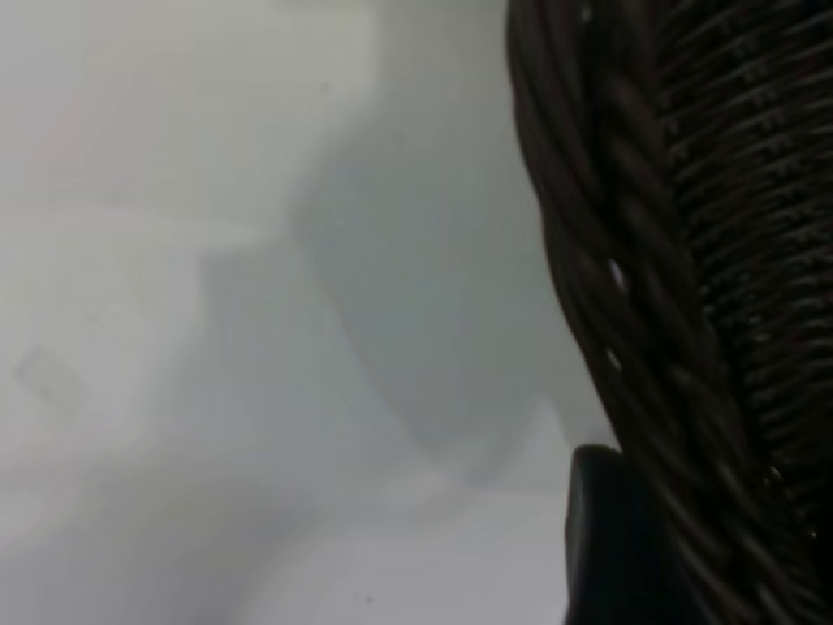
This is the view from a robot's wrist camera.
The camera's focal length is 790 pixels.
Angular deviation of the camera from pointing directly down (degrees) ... 16
